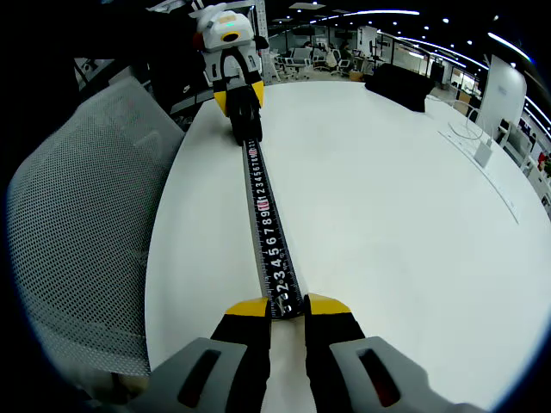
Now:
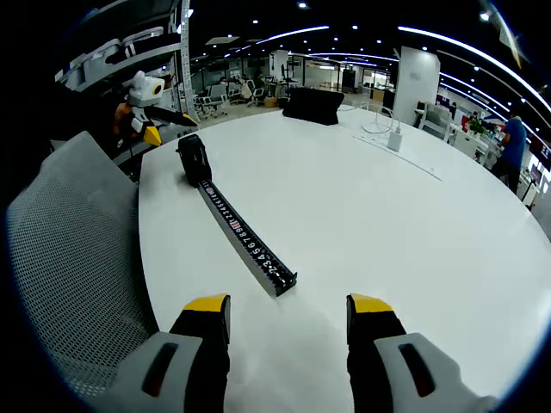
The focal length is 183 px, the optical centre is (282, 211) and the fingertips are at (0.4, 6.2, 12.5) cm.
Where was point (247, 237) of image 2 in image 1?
[270, 228]
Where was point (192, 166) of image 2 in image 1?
[239, 120]
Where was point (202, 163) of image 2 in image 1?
[251, 118]
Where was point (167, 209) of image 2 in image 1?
[201, 164]
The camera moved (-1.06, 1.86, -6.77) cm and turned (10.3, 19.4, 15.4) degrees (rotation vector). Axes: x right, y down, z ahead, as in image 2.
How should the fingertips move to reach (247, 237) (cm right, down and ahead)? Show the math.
Same point in image 1: (270, 228)
Lens distortion: small
Without the rotation = (270, 228) rotated by (-10.3, -19.4, -15.4) degrees = (213, 277)
Shift in y = 277 − 237 = 40 px
Pixels from centre = 277 − 211 = 66 px
Depth = (focal length × move down − pixels from centre × move ahead) / shift = (183 × 1.86 − 66 × (-6.77)) / 40 = (340.38 − (-446.82)) / 40 = 787.2 / 40 = 19.7 cm
Right of the camera = (x − centre x) × depth / focal length = (247 − 282) × 19.7 / 183 = -3.8 cm
Down from the camera = (y − centre y) × depth / focal length = (237 − 211) × 19.7 / 183 = 2.8 cm
Offset = (right, down, depth) − fingertips = (-3.8, 2.8, 19.7) − (0.4, 6.2, 12.5) = (-4.2, -3.4, 7.2) cm
Between the fingers? no
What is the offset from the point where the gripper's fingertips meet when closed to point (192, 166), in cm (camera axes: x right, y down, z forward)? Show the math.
Same point in image 1: (239, 120)
Lens distortion: too large to triangulate
Estimated depth ≈ 28.3 cm
Right of the camera ≈ -15.5 cm
Down from the camera ≈ -7.8 cm
Offset = (right, down, depth) − fingertips = (-15.5, -7.8, 28.3) − (0.4, 6.2, 12.5) = (-15.9, -14.0, 15.8) cm
Between the fingers? no
